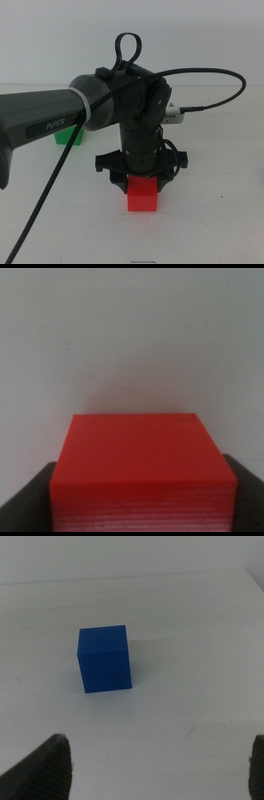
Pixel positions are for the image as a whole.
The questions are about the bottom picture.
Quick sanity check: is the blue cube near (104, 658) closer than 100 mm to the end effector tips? no
